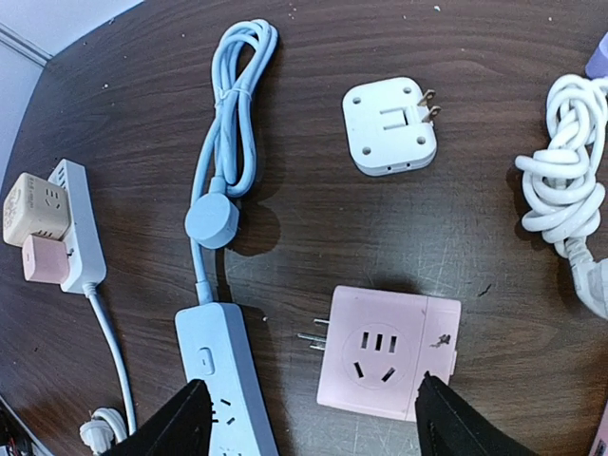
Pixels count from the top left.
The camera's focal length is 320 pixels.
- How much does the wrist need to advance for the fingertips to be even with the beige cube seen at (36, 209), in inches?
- Approximately 6 inches.
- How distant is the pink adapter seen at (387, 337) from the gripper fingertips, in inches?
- 2 inches away.
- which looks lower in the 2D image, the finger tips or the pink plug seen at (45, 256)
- In the 2D image, the finger tips appear lower than the pink plug seen at (45, 256).
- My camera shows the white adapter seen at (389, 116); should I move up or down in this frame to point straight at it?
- Should be up.
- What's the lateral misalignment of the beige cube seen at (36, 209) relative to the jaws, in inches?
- About 10 inches left.
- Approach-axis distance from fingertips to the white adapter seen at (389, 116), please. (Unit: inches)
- Close to 6 inches.
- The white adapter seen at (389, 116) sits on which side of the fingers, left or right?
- The white adapter seen at (389, 116)? right.
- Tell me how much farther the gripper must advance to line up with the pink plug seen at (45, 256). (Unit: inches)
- The pink plug seen at (45, 256) is 5 inches ahead.
